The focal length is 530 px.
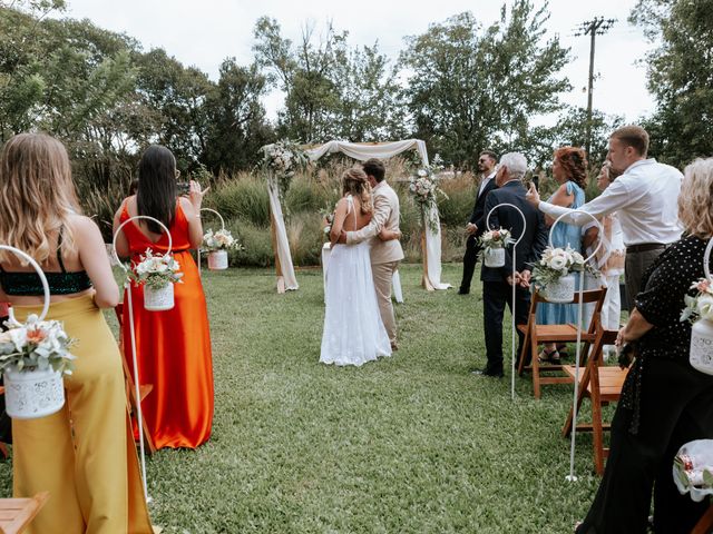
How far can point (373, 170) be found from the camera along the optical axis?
20.5ft

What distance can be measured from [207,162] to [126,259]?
26663 mm

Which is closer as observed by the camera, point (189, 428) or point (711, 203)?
point (711, 203)

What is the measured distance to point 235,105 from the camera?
29.9m

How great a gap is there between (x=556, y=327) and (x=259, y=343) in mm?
3641

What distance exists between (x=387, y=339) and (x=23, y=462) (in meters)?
4.32

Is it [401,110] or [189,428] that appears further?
[401,110]

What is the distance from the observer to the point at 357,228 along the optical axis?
587cm

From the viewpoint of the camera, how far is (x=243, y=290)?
1073cm

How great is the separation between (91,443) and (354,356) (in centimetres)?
372

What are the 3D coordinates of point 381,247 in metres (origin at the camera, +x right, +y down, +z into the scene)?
(0.30, -0.23, 6.31)

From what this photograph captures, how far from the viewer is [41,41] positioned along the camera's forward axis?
18328mm

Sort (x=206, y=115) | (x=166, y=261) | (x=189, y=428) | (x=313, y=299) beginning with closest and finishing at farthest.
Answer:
(x=166, y=261) < (x=189, y=428) < (x=313, y=299) < (x=206, y=115)

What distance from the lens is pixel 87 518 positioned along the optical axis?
8.23 feet

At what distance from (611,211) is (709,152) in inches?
751

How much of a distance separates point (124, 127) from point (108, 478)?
77.7 feet

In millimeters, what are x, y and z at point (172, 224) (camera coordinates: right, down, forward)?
(-1314, -306, 3785)

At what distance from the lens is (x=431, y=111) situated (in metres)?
29.1

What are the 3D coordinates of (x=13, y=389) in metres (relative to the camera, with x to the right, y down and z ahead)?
(-1.18, 0.42, 1.83)

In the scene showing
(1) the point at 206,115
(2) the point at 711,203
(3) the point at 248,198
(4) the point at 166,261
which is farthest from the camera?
(1) the point at 206,115

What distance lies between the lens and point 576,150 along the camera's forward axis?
5.36 meters

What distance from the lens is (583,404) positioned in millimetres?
4602

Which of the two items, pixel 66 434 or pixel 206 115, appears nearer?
pixel 66 434
